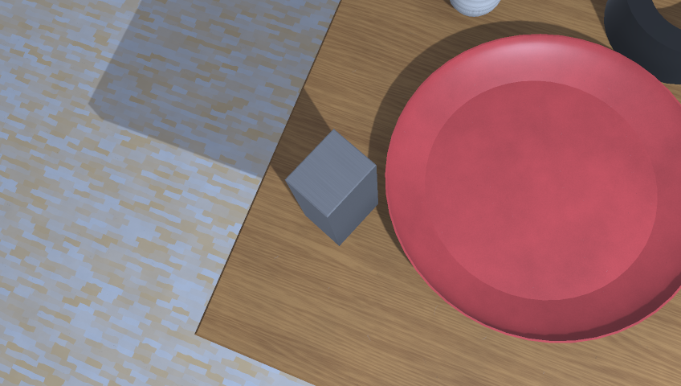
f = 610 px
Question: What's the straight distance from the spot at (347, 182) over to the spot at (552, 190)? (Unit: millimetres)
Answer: 186

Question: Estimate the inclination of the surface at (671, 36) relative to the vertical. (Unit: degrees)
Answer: 90

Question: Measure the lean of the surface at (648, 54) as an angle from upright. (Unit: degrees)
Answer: 0

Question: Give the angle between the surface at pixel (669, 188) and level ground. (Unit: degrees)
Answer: 25

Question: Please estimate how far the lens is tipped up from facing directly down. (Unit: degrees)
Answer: 15

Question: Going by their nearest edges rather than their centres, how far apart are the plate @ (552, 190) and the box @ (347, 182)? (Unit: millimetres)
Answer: 6

